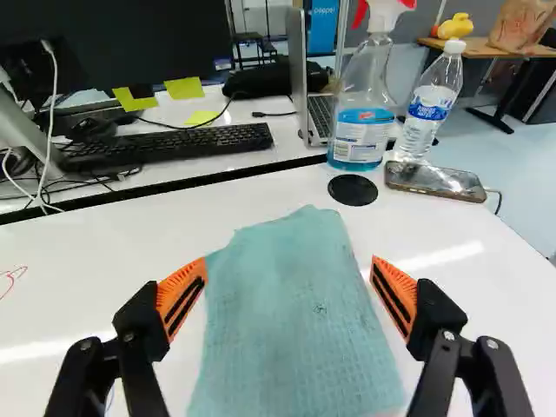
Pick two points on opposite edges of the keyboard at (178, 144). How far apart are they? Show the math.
True size ≈ 43.6 cm
Opposite edges: (65, 158), (270, 133)
Size in the image = √((270 - 65)² + (158 - 133)²) = 207 px
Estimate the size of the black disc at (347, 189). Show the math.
True size ≈ 8.7 cm
Opposite edges: (328, 189), (377, 189)
Size in the image = 377 - 328 = 49 px
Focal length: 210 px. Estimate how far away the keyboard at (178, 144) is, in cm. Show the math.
Distance from the camera = focal length × true size / size in the image = 210 × 43.6 / 207 = 44.2 cm
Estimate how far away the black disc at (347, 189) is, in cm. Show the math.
Distance from the camera = focal length × true size / size in the image = 210 × 8.7 / 49 = 37.3 cm
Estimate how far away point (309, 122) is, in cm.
51.7
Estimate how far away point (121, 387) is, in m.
0.20
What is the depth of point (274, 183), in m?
0.40
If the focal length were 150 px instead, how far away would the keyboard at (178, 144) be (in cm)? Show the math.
Distance from the camera = focal length × true size / size in the image = 150 × 43.6 / 207 = 31.6 cm
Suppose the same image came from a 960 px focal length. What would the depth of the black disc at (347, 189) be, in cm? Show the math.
Distance from the camera = focal length × true size / size in the image = 960 × 8.7 / 49 = 170.4 cm
